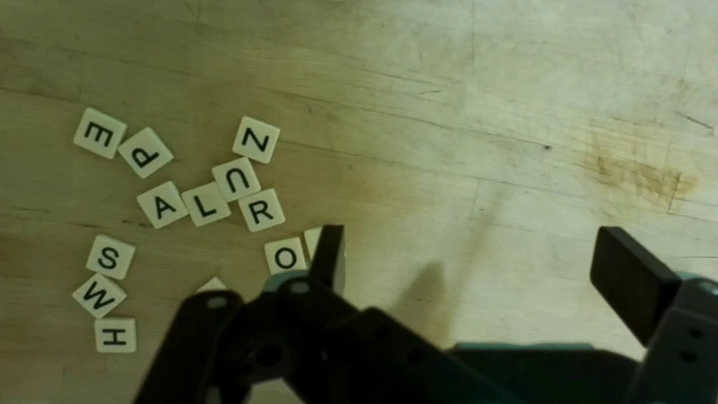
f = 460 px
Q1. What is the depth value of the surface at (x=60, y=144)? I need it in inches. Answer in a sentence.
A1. The distance between the lens and the surface at (x=60, y=144) is 9.0 inches.

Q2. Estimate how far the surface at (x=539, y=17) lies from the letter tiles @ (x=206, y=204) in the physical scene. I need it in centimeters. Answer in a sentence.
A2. The estimated distance from the surface at (x=539, y=17) to the letter tiles @ (x=206, y=204) is 18.9 centimeters.

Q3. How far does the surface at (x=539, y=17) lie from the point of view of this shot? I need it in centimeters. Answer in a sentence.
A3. The surface at (x=539, y=17) is at a depth of 22.4 centimeters.

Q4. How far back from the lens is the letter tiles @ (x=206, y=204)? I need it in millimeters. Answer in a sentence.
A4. The estimated depth of the letter tiles @ (x=206, y=204) from the camera is 234 millimeters.

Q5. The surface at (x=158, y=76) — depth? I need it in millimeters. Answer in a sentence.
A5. The surface at (x=158, y=76) lies at roughly 223 millimeters from the camera.

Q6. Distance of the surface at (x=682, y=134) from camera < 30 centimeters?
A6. yes

